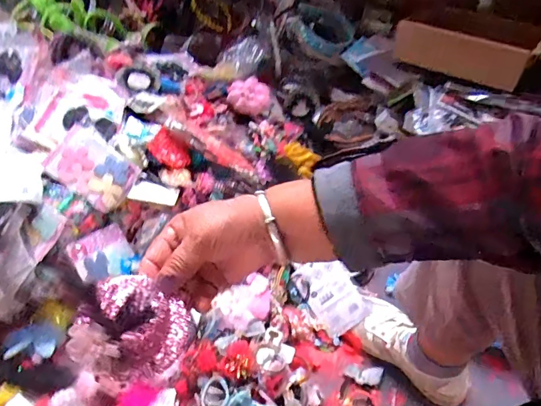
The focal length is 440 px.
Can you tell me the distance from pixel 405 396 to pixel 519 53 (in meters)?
0.677

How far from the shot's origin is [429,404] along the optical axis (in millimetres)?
727

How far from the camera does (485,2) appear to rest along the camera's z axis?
1.212 m

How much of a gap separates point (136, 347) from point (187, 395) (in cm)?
45.1

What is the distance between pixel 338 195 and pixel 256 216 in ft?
0.219

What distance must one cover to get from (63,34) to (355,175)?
0.816m

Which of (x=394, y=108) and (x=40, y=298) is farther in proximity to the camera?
(x=394, y=108)

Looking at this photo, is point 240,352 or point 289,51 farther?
point 289,51

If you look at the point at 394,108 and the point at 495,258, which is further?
the point at 394,108

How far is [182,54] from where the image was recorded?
1.114 metres

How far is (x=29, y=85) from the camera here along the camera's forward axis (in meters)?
0.804

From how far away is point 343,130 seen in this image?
1017 millimetres

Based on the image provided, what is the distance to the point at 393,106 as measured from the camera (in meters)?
1.014

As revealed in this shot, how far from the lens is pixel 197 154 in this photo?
2.826 feet

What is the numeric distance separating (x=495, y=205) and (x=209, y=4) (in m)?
1.119

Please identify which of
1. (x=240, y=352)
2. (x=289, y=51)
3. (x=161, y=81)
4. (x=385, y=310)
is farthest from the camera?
(x=289, y=51)

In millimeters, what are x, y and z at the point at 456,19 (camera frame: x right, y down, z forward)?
(563, -554, 1326)

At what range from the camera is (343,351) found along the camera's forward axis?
769mm

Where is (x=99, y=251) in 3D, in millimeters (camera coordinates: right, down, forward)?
(-297, 84, 760)

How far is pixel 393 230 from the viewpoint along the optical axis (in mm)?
331

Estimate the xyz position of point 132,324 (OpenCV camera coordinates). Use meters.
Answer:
(-0.092, 0.080, 0.291)

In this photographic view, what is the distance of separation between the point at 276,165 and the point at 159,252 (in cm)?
57.2

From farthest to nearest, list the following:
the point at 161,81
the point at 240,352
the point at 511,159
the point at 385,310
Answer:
the point at 161,81
the point at 385,310
the point at 240,352
the point at 511,159
